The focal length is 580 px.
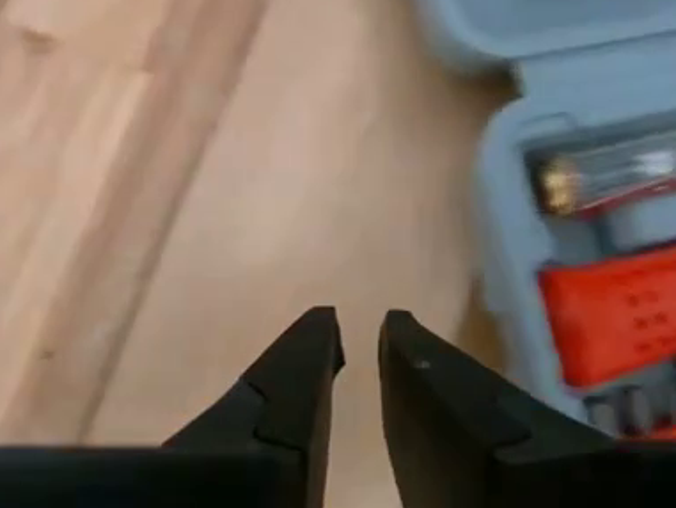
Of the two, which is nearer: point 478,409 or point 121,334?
point 478,409

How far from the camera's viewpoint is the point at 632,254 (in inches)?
5.19

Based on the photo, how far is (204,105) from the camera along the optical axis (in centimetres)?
13.8

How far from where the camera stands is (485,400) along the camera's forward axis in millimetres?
70

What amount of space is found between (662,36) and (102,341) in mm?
146

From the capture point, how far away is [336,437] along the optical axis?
13.4cm

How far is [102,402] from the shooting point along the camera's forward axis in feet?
0.416

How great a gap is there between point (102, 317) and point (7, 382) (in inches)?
0.97

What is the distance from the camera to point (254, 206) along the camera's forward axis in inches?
5.41

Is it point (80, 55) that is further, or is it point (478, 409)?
point (80, 55)

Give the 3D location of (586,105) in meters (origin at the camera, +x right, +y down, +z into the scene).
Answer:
(0.054, -0.032, 0.127)

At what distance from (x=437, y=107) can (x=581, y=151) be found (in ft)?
0.121

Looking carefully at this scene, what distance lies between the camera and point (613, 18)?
146mm

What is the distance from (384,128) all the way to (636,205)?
6.1 centimetres

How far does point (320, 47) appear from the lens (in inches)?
5.69

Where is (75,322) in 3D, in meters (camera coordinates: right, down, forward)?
(-0.060, 0.016, 0.128)

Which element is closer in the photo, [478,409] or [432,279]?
[478,409]

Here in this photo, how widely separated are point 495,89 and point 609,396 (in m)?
0.079

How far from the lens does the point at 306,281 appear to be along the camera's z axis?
137mm

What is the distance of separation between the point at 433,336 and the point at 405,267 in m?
0.051

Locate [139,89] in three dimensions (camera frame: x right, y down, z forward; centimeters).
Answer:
(-4.9, -4.0, 13.6)
